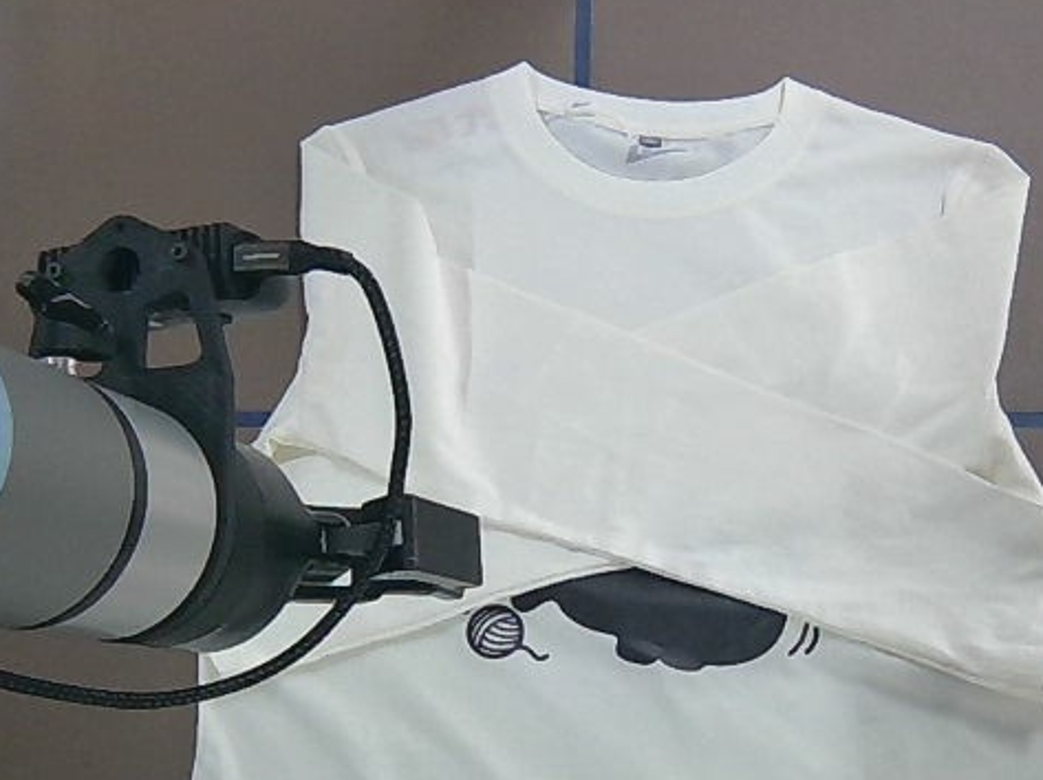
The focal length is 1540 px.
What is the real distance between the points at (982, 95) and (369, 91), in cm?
39.0
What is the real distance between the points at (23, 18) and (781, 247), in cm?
50.8
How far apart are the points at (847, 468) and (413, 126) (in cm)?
35.3
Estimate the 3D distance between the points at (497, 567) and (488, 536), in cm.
1.9
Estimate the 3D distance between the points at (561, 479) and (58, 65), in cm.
43.4
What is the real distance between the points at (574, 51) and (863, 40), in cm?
18.6
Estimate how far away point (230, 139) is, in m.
0.973
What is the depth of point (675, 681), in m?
0.839
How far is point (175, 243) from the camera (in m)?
0.493
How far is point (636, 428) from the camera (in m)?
0.891
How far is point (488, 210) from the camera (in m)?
0.943
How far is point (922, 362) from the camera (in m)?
0.901
